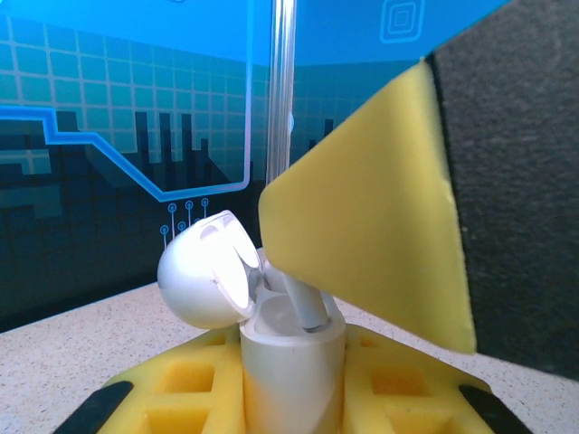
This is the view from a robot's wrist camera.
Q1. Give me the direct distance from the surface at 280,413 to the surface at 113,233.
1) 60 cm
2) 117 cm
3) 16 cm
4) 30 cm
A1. 1

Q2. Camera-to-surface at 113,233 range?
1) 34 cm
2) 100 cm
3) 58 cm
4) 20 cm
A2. 3

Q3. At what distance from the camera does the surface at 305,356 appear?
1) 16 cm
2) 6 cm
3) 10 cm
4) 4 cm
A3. 2

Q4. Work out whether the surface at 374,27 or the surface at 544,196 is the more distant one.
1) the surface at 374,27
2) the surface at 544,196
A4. 1

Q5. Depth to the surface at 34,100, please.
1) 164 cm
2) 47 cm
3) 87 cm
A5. 2

